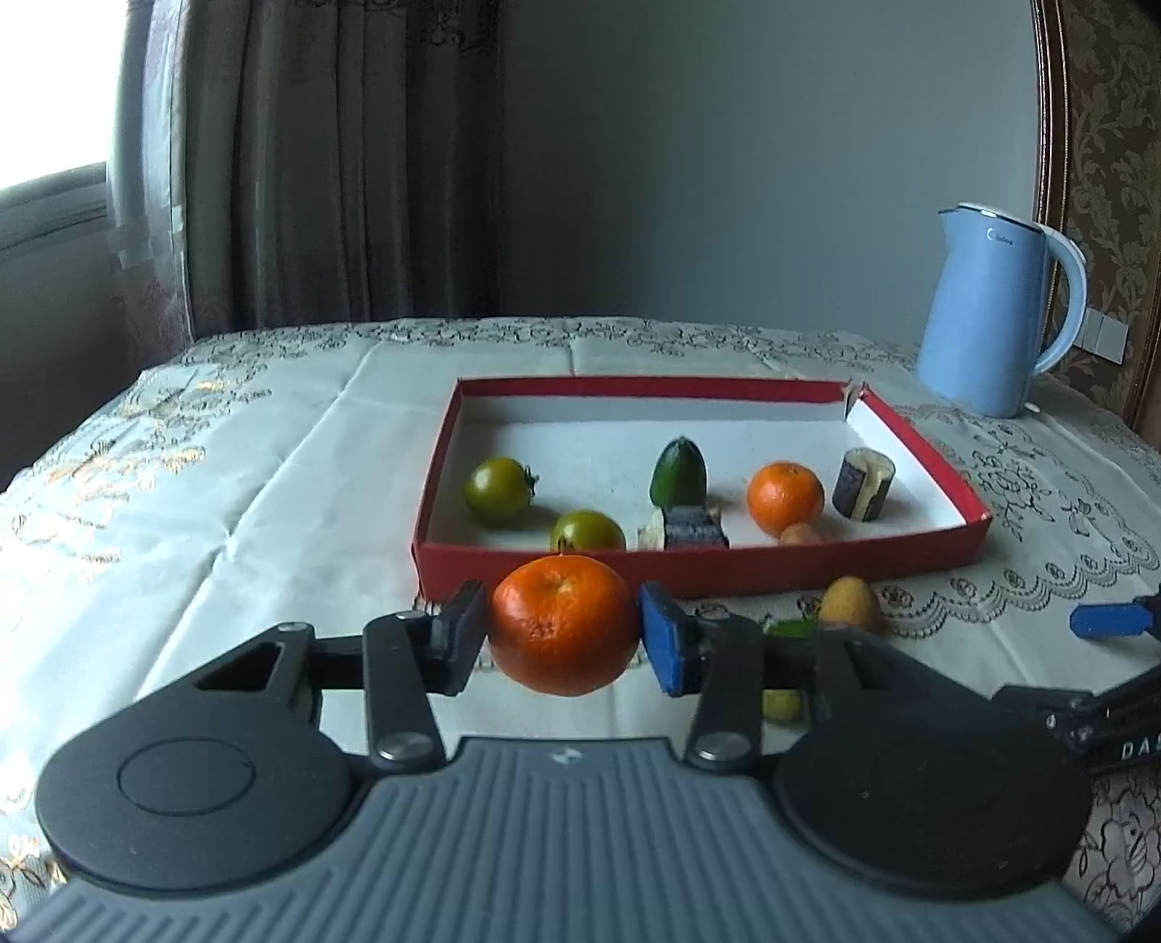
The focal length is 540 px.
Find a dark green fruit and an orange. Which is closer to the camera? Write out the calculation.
Dark green fruit: pixel (679, 473), depth: about 28.8 cm
Orange: pixel (562, 633), depth: about 12.2 cm
Comparison: 12.2 < 28.8
Closer to the camera: orange
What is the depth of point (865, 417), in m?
0.384
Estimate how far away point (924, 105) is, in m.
0.756
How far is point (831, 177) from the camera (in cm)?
93.3
